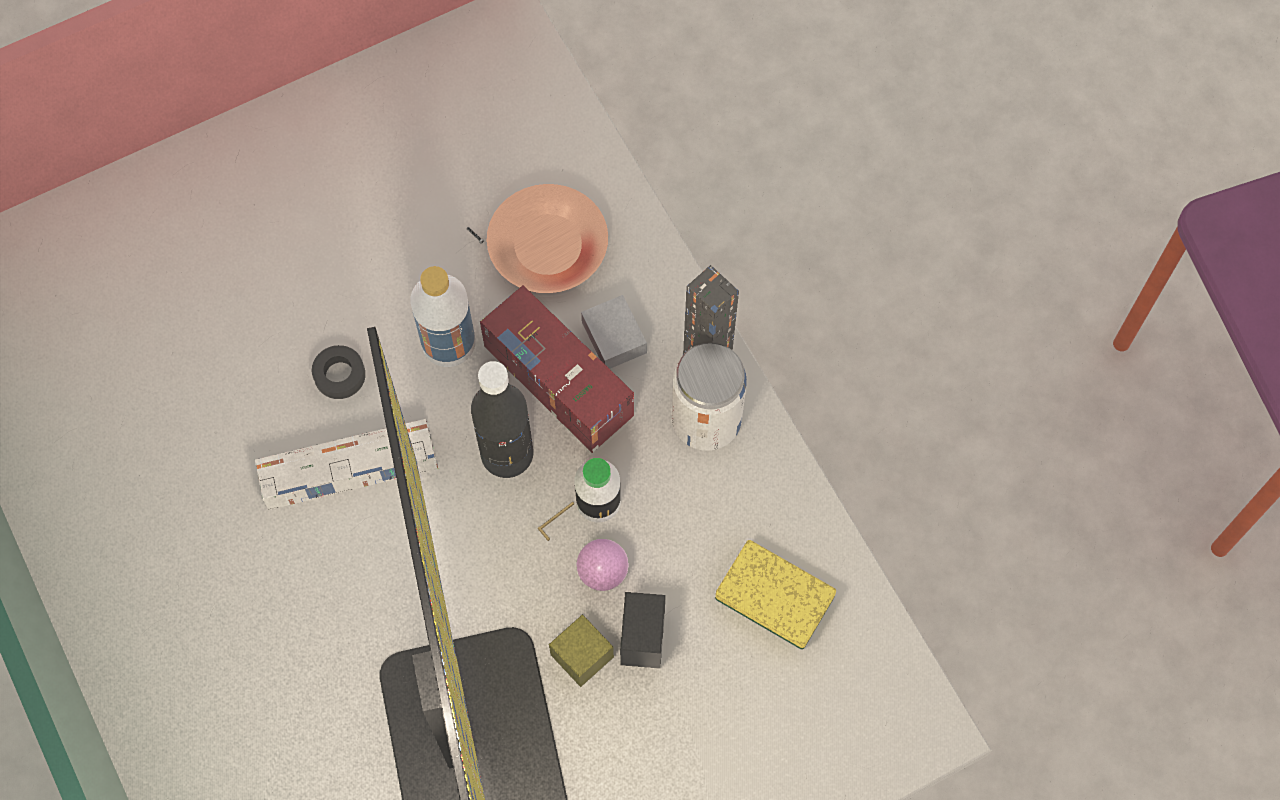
As far as I can tell, the ball is 2.1 metres from the camera.
The z-distance from the camera to the bottle seen at <501, 423> is 2.1 metres.
The estimate for the length of the sponge seen at <775, 594> is 0.1 metres.
